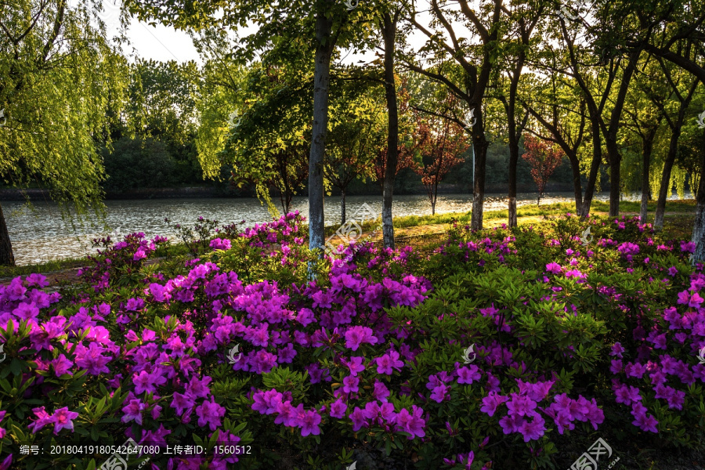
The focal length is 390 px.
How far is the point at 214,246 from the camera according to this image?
542 cm

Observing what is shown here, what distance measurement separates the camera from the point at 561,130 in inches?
707

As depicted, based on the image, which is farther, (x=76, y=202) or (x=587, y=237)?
(x=76, y=202)

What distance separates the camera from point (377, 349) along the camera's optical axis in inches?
105

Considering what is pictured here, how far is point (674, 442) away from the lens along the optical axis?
93.7 inches

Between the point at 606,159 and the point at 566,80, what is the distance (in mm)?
12545

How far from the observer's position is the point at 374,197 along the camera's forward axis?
44.4 m

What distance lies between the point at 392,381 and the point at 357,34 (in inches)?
229

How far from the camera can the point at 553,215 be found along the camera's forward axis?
1978 cm

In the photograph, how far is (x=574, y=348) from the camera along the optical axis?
93.4 inches

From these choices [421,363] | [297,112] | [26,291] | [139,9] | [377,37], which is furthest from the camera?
[377,37]

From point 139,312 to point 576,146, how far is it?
16.9 metres

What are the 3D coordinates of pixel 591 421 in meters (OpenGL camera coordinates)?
(1.32, -1.02, -2.12)

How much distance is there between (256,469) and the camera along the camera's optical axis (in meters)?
1.93

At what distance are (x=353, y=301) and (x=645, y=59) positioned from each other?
56.2 ft

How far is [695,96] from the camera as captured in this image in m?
16.9

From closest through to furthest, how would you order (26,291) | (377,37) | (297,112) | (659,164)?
(26,291) → (297,112) → (377,37) → (659,164)

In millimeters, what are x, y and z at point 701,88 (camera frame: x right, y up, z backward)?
(15239, 6380, -16844)

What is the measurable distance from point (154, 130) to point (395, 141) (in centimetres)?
4615

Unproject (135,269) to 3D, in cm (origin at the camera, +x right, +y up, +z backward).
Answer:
(-292, -46, -520)

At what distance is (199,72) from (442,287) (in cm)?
1180

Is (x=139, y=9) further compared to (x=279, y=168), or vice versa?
(x=279, y=168)

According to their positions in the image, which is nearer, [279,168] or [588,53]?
[588,53]
